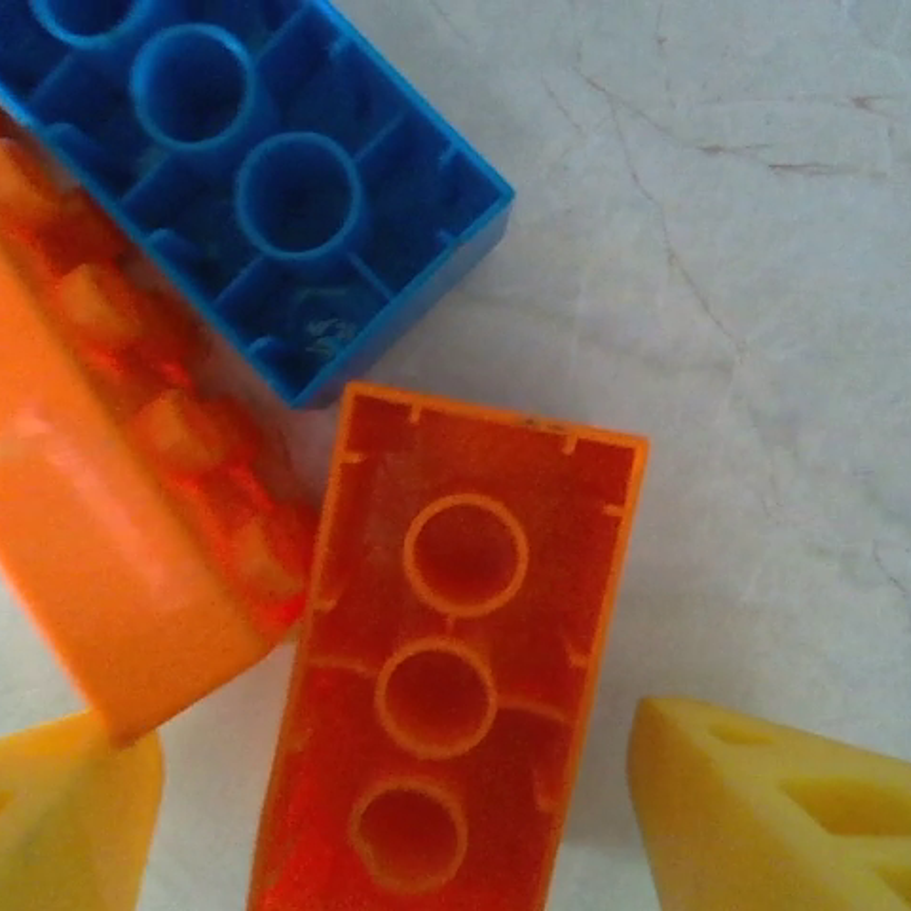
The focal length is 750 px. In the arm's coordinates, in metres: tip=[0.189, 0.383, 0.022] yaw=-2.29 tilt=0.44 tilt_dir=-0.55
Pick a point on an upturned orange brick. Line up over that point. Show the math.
Upturned orange brick: at (446, 684)
Spot straight below the gripper: (392, 739)
Offset right in the picture ≈ 0.007 m
Offset up in the picture ≈ 0.009 m
Picture right, in the arm's axes = (cos(yaw), sin(yaw)) = (cos(-2.29), sin(-2.29)) = (-0.659, -0.752)
Picture up, in the arm's axes = (-sin(yaw), cos(yaw)) = (0.752, -0.659)
Move = offset right * picture right + offset up * picture up = 0.007 * (-0.659, -0.752) + 0.009 * (0.752, -0.659) = (0.002, -0.011) m
Target = tip + move = (0.189, 0.383) + (0.002, -0.011) = (0.191, 0.372) m
Distance to move = sqrt(0.002^2 + (-0.011)^2) = 0.011 m
Lined up already (within 0.02 m)? 0.011 < 0.02, so yes
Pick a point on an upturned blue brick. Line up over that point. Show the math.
Upturned blue brick: at (238, 171)
Spot straight below the gripper: (392, 739)
Offset right in the picture ≈ -0.015 m
Offset up in the picture ≈ 0.068 m
Picture right, in the arm's axes = (cos(yaw), sin(yaw)) = (cos(-2.29), sin(-2.29)) = (-0.659, -0.752)
Picture up, in the arm's axes = (-sin(yaw), cos(yaw)) = (0.752, -0.659)
Move = offset right * picture right + offset up * picture up = -0.015 * (-0.659, -0.752) + 0.068 * (0.752, -0.659) = (0.061, -0.034) m
Target = tip + move = (0.189, 0.383) + (0.061, -0.034) = (0.250, 0.349) m
Distance to move = sqrt(0.061^2 + (-0.034)^2) = 0.070 m
Lined up already (within 0.02 m)? 0.070 >= 0.02, so no
